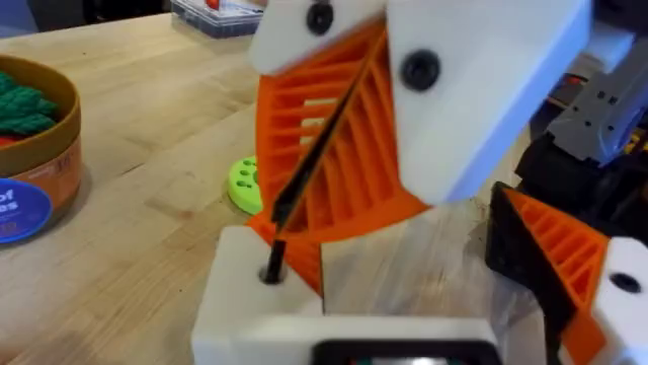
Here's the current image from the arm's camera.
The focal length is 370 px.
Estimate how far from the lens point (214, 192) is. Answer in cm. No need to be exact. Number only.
39

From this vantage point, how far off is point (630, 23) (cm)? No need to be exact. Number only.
10

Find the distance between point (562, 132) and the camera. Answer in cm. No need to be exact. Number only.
40

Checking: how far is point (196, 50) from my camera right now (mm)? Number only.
654

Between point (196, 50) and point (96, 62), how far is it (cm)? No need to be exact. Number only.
17

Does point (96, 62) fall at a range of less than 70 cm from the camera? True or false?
True

